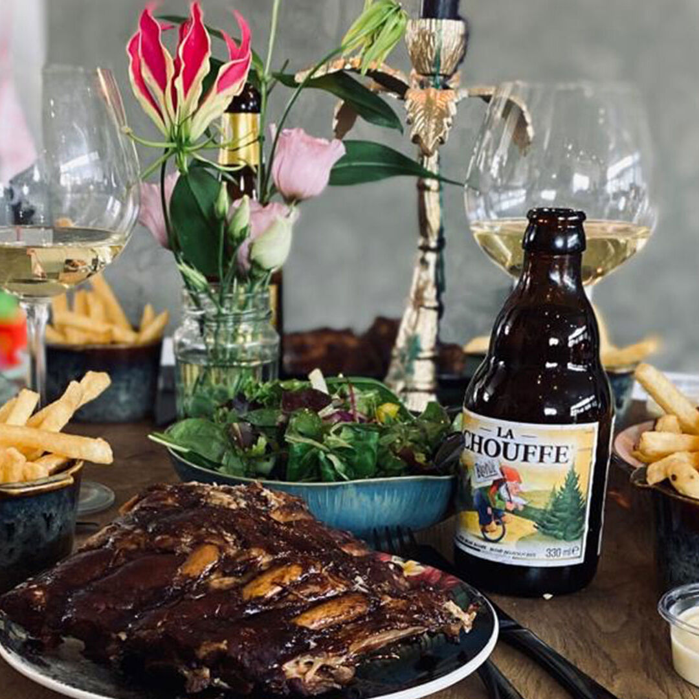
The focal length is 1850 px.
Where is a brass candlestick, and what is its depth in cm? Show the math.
Pixel: (430, 138)
Edge pixels: (419, 409), (427, 17)
Apparent size = sqrt((427 - 419)^2 + (409 - 17)^2) = 392 px
True size: about 27.6 cm
Distance = focal length * true size / apparent size = 1850 * 27.6 / 392 = 130.3 cm
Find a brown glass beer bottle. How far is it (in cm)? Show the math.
Pixel: (538, 429)
Edge pixels: (521, 594), (558, 211)
Apparent size = sqrt((558 - 521)^2 + (594 - 211)^2) = 385 px
True size: about 20.3 cm
Distance = focal length * true size / apparent size = 1850 * 20.3 / 385 = 97.5 cm
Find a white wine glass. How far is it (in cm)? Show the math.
Pixel: (562, 169)
Edge pixels: (469, 169), (649, 171)
Apparent size = sqrt((649 - 469)^2 + (171 - 169)^2) = 180 px
True size: about 11.9 cm
Distance = focal length * true size / apparent size = 1850 * 11.9 / 180 = 122.3 cm
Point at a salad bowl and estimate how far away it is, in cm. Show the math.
Pixel: (326, 449)
Edge pixels: (152, 435), (454, 468)
Apparent size = sqrt((454 - 152)^2 + (468 - 435)^2) = 304 px
True size: about 17.0 cm
Distance = focal length * true size / apparent size = 1850 * 17.0 / 304 = 103.5 cm
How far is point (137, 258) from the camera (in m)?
1.510
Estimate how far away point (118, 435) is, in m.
1.262
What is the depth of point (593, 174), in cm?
122.9
